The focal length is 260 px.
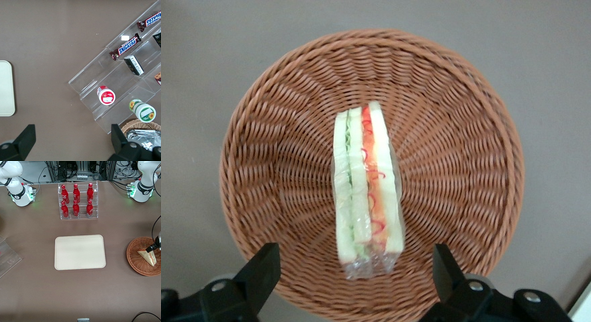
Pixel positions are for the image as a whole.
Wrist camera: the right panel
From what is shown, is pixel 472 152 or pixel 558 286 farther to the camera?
pixel 558 286

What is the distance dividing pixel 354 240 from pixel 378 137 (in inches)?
3.65

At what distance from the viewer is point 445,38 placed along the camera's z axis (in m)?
0.282

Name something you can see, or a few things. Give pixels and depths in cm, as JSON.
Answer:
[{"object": "sandwich", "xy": [366, 189], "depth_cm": 20.3}]

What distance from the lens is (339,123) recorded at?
0.825 ft

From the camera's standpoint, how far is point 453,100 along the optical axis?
0.859ft

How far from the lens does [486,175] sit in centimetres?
26.8

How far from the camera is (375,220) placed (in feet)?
0.618

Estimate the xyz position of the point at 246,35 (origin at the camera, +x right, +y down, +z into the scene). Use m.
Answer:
(-0.144, -0.141, 0.283)

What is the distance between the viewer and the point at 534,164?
30.2 centimetres

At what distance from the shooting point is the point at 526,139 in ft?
0.976

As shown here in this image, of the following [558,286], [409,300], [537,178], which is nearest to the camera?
[409,300]

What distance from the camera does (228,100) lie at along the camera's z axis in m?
0.294

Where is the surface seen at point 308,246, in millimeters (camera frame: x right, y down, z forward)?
(-82, 96, 304)

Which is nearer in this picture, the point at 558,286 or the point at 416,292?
the point at 416,292

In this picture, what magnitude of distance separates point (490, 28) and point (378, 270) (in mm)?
270

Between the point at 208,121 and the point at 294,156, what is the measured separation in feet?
0.361

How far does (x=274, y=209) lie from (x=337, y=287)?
11.2cm
